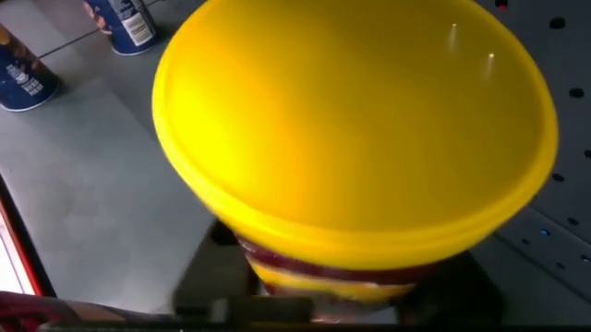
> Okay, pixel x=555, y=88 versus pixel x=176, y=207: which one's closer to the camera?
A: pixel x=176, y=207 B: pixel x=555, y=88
B
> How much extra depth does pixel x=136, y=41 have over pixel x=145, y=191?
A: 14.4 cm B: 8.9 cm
B
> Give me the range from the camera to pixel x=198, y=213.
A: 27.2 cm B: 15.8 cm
A
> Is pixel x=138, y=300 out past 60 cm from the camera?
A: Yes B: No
B
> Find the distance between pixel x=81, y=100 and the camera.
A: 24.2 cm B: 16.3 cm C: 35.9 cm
C
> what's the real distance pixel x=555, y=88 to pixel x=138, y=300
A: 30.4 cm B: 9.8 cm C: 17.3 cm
A
